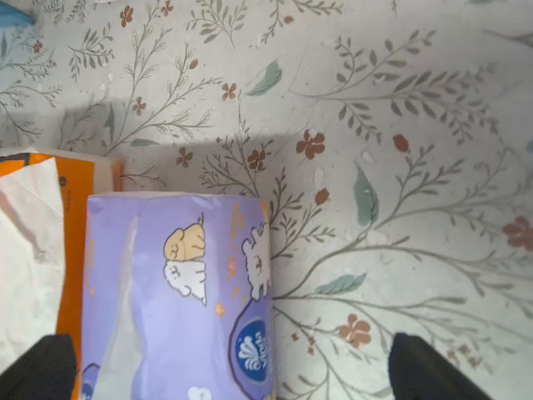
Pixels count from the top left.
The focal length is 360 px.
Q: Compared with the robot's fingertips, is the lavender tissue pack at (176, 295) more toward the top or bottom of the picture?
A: The lavender tissue pack at (176, 295) is nearer the top of the picture than the robot's fingertips.
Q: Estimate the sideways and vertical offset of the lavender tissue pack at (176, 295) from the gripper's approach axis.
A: You'd move 27 mm to the left and 46 mm down.
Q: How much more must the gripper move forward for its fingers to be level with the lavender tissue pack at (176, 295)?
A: Looks like 64 mm.
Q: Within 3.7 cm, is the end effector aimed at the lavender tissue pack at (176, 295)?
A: No
